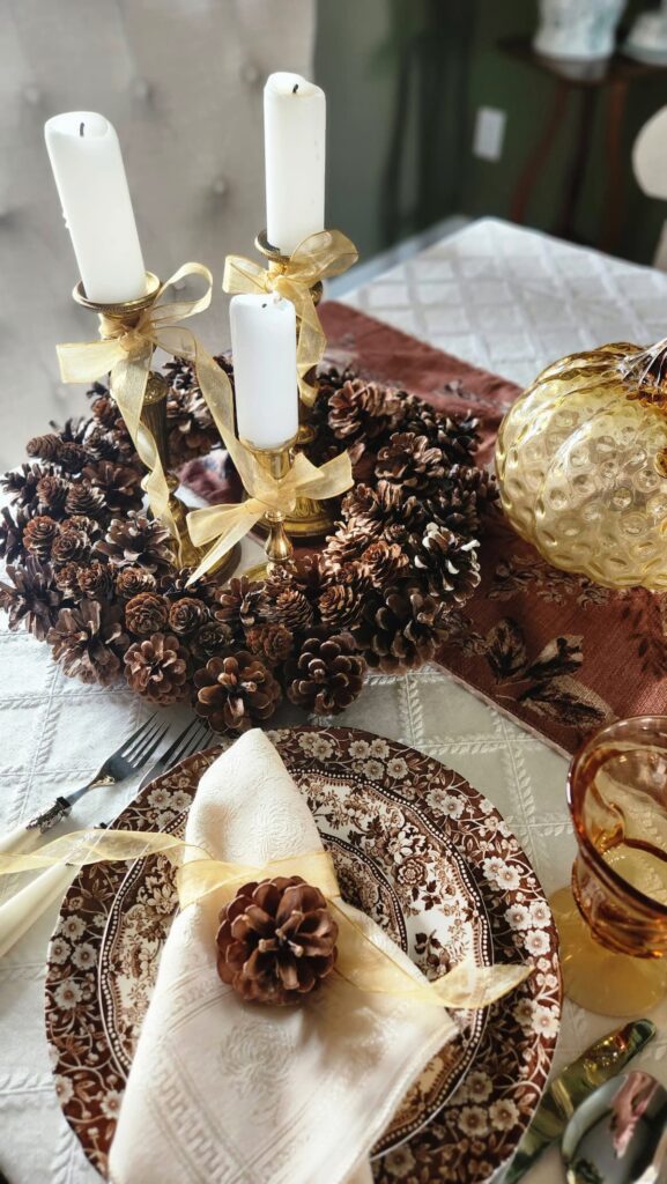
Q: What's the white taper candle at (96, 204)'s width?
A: About 41 mm.
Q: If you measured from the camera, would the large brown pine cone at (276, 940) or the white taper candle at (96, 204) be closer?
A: The large brown pine cone is the nearer one.
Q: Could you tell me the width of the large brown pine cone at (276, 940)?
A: Looks like 61 mm.
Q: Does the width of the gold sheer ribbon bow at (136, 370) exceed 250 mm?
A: No.
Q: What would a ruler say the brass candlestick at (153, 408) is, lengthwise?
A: My estimate is 219 mm.
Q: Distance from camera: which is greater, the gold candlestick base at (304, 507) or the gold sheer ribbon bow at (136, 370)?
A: The gold candlestick base sits farther back.
